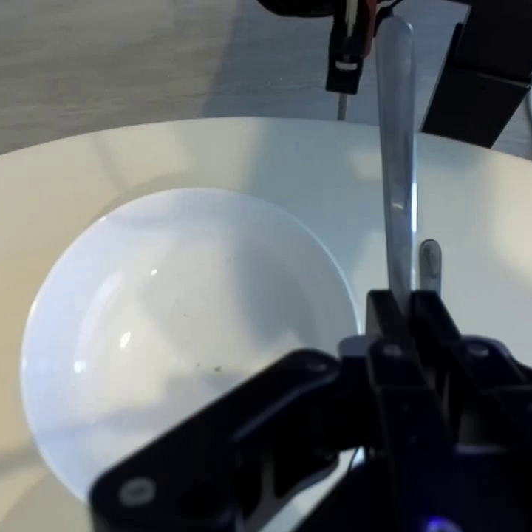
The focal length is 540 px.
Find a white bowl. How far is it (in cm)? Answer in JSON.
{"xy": [196, 287], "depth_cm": 33.2}
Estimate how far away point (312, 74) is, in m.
1.199
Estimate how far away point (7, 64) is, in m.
1.235
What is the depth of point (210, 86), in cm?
120.5
